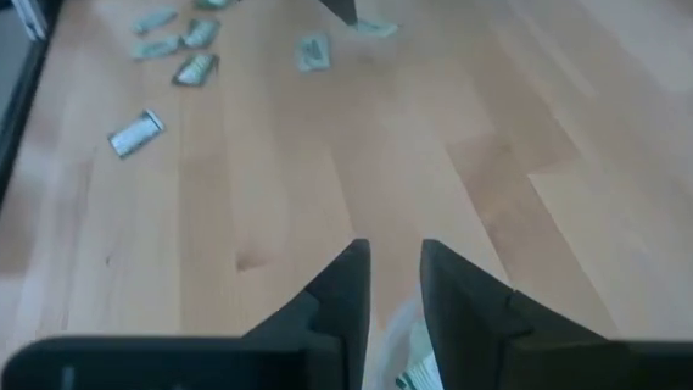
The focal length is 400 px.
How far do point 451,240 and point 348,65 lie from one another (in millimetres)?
218

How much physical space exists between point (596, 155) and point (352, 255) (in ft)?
0.925

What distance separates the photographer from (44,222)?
369 millimetres

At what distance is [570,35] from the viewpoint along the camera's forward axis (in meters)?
0.369

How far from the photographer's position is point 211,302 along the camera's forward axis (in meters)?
0.292

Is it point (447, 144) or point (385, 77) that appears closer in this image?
point (447, 144)

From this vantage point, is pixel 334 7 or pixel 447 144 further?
pixel 334 7

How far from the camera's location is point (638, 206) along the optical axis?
26.9 cm

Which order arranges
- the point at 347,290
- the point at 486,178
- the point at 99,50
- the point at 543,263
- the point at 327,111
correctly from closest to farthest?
the point at 347,290
the point at 543,263
the point at 486,178
the point at 327,111
the point at 99,50

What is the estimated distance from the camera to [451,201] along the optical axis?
299 mm

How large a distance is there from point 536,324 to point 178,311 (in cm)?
28.6

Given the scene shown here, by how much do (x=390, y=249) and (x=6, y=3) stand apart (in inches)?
27.88

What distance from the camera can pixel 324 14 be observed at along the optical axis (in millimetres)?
462

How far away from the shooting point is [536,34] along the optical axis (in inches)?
14.91

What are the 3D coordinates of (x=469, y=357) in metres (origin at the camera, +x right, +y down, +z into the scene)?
(0.023, 0.030, 0.072)

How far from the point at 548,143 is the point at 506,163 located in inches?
1.56

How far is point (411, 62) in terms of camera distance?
39.0 centimetres

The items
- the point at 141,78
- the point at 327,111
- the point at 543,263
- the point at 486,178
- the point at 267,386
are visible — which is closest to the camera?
the point at 267,386

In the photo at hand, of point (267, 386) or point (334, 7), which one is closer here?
point (267, 386)

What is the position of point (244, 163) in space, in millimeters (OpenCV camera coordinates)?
(-92, -28, 359)

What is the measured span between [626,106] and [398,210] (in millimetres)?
206

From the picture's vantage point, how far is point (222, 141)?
0.381 meters

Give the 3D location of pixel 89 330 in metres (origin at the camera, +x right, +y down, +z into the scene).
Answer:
(-0.192, 0.102, 0.299)
